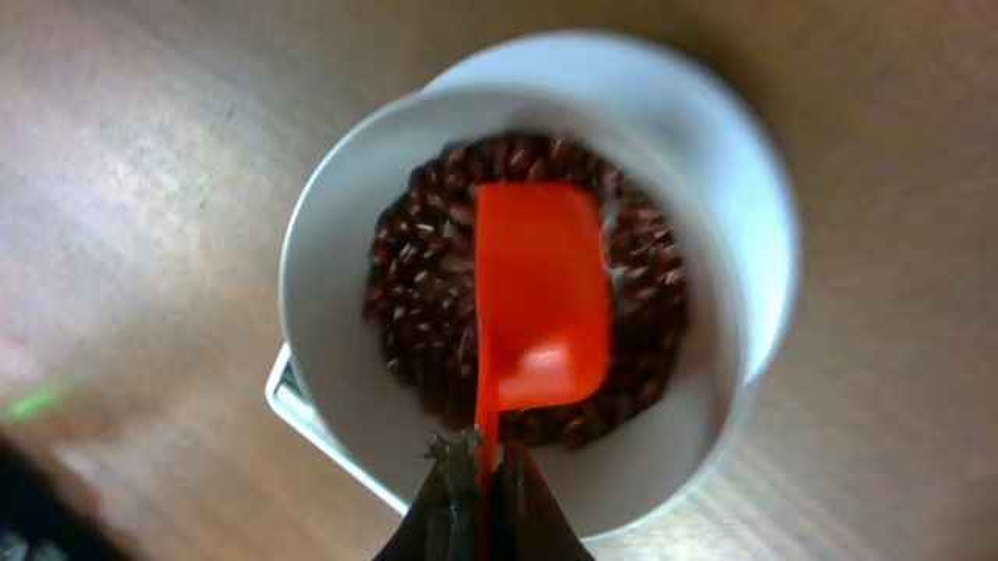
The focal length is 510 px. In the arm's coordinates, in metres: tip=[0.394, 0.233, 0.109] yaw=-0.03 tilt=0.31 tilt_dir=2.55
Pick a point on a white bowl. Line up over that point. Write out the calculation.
White bowl: pixel (615, 480)
Spot straight below the gripper: (573, 293)
Gap right in the picture ≈ 0.022 m
Gap up in the picture ≈ -0.031 m
Picture right, in the arm's axes = (cos(yaw), sin(yaw)) = (cos(-0.03), sin(-0.03)) = (1.000, -0.030)
Picture up, in the arm's axes = (-sin(yaw), cos(yaw)) = (0.030, 1.000)
Move = gap right × picture right + gap up × picture up = 0.022 × (1.000, -0.030) + (-0.031) × (0.030, 1.000) = (0.021, -0.032) m
New position = tip + move = (0.394, 0.233) + (0.021, -0.032) = (0.415, 0.201) m
Length of the move = √(0.021² + (-0.032)²) = 0.038 m
Lined up to begin with (within 0.02 m)? 0.038 ≥ 0.02, so no
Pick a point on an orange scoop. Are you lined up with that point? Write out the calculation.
Orange scoop: pixel (541, 285)
Spot straight below the gripper: (573, 293)
Gap right in the picture ≈ 0.003 m
Gap up in the picture ≈ 0.028 m
Picture right, in the arm's axes = (cos(yaw), sin(yaw)) = (cos(-0.03), sin(-0.03)) = (1.000, -0.030)
Picture up, in the arm's axes = (-sin(yaw), cos(yaw)) = (0.030, 1.000)
Move = gap right × picture right + gap up × picture up = 0.003 × (1.000, -0.030) + 0.028 × (0.030, 1.000) = (0.004, 0.028) m
New position = tip + move = (0.394, 0.233) + (0.004, 0.028) = (0.398, 0.261) m
Length of the move = √(0.004² + 0.028²) = 0.028 m
Lined up (within 0.02 m)? 0.028 ≥ 0.02, so no
